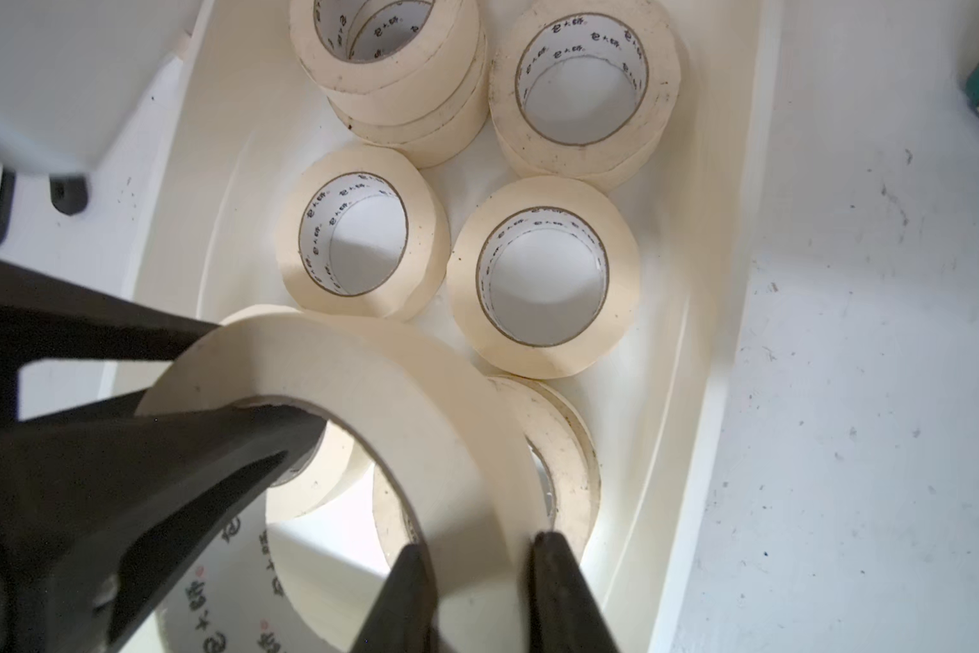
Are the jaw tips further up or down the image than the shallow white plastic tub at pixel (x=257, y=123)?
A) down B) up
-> A
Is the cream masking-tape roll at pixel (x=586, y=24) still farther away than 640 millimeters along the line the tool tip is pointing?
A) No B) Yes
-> A
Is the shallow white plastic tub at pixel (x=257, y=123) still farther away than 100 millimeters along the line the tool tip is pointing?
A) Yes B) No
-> A
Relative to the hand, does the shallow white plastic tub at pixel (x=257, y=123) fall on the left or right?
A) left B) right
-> A
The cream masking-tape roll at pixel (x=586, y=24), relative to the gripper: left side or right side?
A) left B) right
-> B
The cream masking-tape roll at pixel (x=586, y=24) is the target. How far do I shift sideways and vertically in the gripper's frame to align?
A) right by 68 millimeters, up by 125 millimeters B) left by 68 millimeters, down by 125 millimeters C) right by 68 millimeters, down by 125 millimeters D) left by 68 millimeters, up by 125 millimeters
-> A
